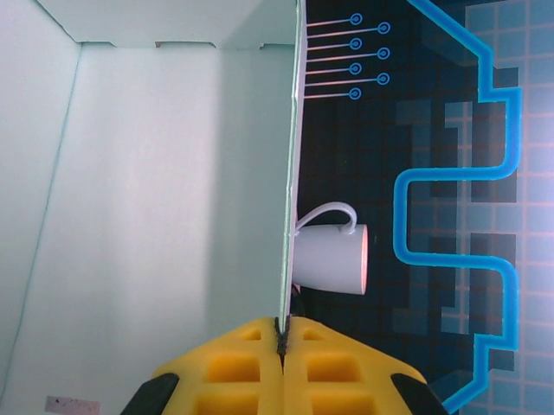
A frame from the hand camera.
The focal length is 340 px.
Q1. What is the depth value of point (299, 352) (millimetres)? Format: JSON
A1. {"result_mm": 70}

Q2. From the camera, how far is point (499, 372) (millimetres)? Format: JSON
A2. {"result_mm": 432}

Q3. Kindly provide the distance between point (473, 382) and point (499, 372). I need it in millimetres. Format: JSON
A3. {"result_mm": 35}

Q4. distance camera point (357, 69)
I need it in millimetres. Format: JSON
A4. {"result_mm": 489}

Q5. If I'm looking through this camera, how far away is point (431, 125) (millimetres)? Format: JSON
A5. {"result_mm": 460}

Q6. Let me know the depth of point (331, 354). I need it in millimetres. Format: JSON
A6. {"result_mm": 69}

